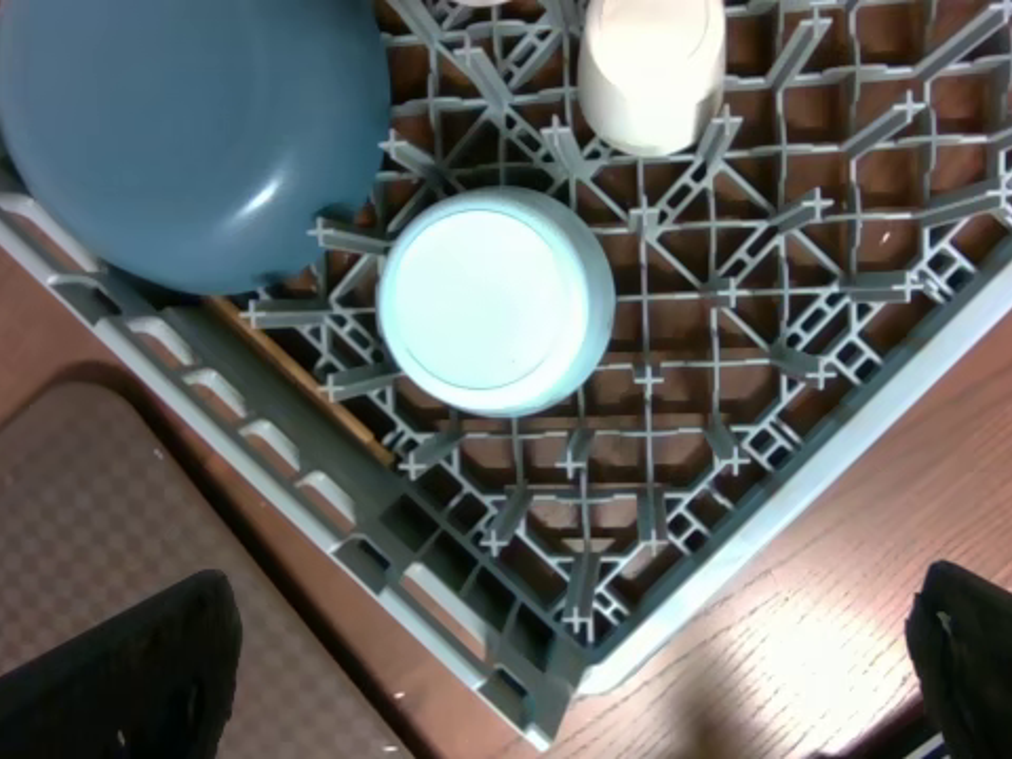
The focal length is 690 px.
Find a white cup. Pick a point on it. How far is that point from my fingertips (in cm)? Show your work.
Where the fingertips would meet: at (561, 628), depth ≈ 9.5 cm
White cup: at (650, 55), depth ≈ 28.2 cm
Forward = object depth − fingertip depth = 28.2 − 9.5 = 18.7 cm
Right of the fingertips ≈ 3.6 cm
Down from the fingertips ≈ -16.7 cm
Distance = √(forward² + right² + down²) = √(18.7² + 3.6² + (-16.7)²) = 25.3 cm
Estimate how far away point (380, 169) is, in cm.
37.9
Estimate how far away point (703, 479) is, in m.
0.387
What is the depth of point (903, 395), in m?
0.360
